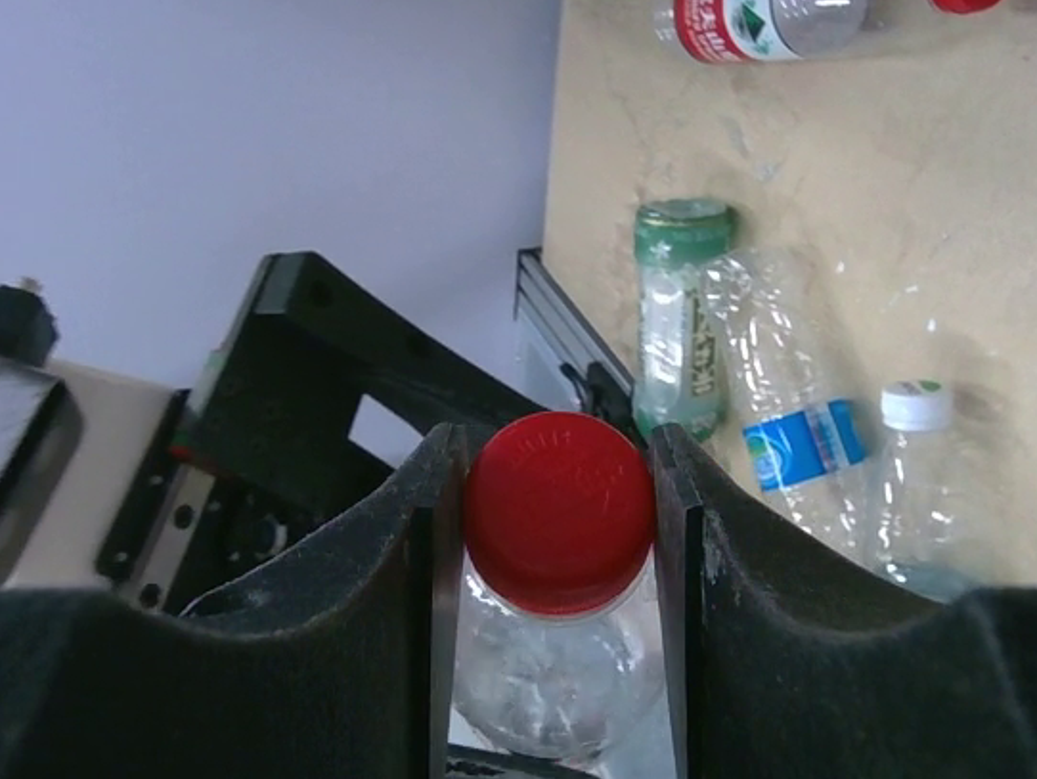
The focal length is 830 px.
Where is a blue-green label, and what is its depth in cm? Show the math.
Location: (806, 445)
Edges: (751, 462), (854, 430)
Size in pixels = √((854 - 751)² + (462 - 430)²) = 108 px
Actual size ≈ 6.1 cm
Depth = focal length · actual size / size in pixels = 830 · 6.1 / 108 = 46.9 cm
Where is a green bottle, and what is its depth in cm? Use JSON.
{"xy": [682, 228], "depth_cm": 54.3}
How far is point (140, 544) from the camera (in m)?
0.200
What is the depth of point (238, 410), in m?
0.214
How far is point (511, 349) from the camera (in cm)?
102.4
